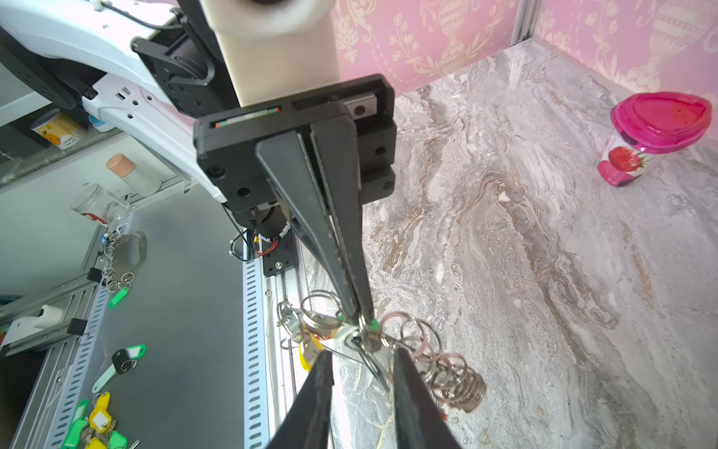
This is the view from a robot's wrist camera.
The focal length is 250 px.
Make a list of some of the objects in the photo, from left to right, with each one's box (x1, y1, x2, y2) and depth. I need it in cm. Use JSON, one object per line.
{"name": "clear glass jar", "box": [71, 184, 129, 230], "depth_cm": 66.6}
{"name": "yellow key tag", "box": [89, 393, 112, 433], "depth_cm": 42.2}
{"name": "white bottle", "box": [106, 154, 161, 197], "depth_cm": 71.6}
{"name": "green key tag", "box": [126, 344, 146, 360], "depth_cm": 47.7}

